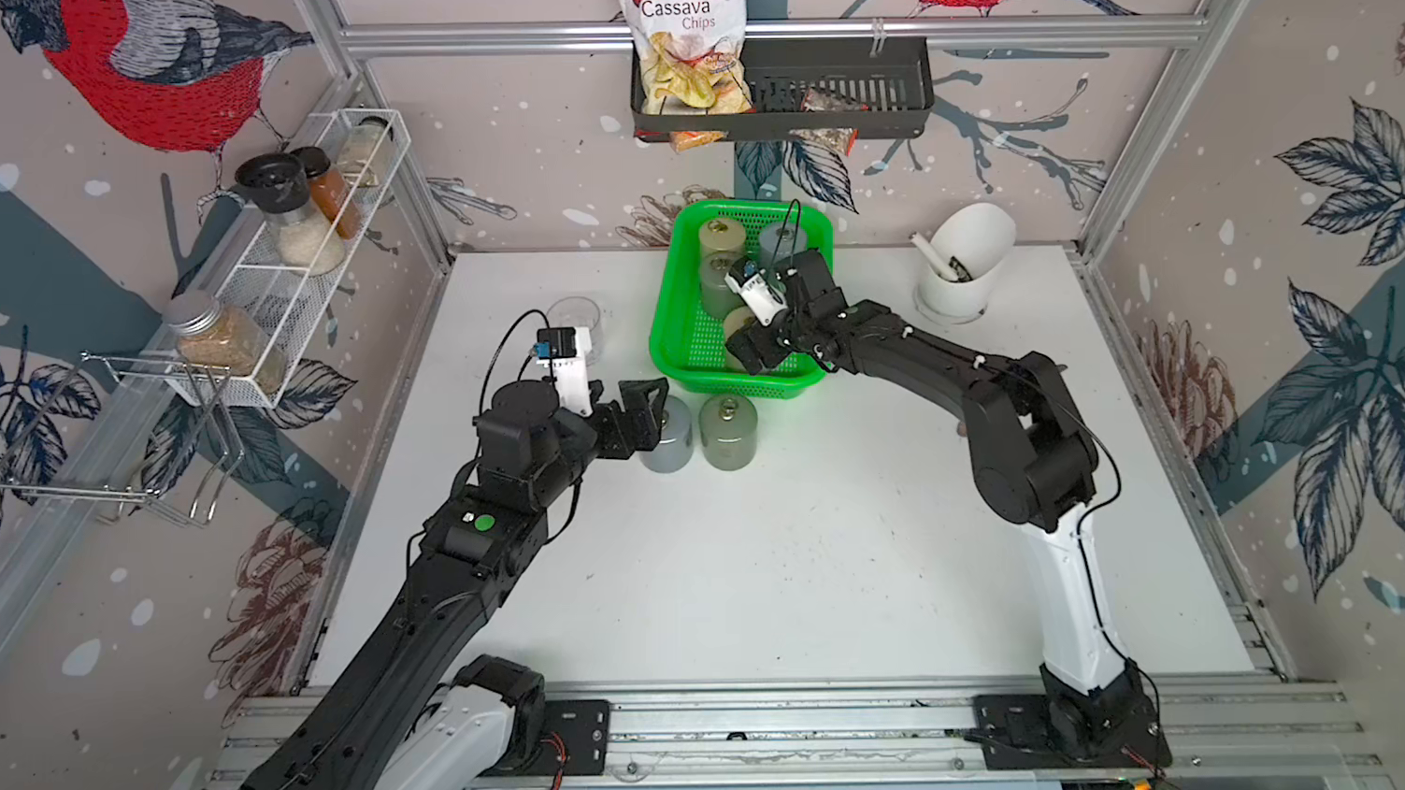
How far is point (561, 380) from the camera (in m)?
0.68
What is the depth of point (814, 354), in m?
0.78
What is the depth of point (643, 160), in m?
1.14
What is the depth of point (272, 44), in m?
0.84
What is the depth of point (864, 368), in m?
0.74
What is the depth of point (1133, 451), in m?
0.98
